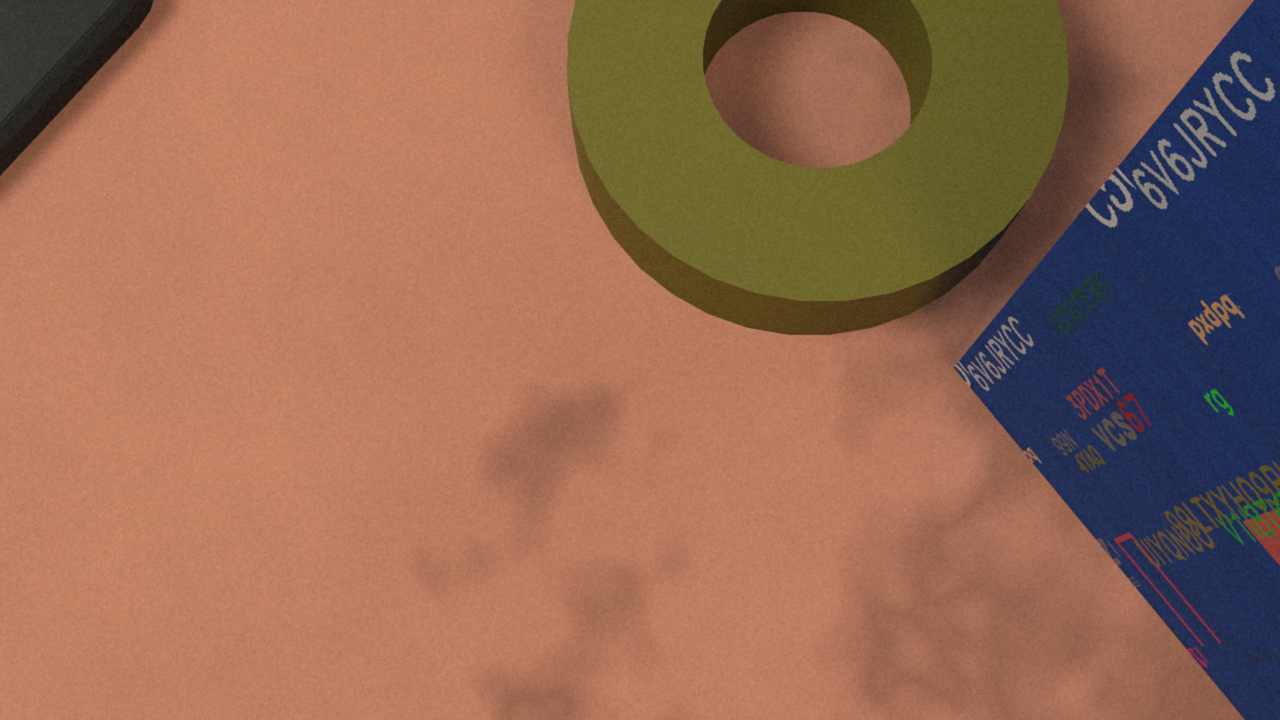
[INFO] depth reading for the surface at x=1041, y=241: 247 millimetres.
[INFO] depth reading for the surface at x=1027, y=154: 230 millimetres.
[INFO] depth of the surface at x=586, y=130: 231 millimetres.
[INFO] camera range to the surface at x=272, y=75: 253 millimetres.
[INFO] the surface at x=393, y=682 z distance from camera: 232 millimetres.
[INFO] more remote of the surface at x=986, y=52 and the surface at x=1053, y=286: The surface at x=986, y=52.
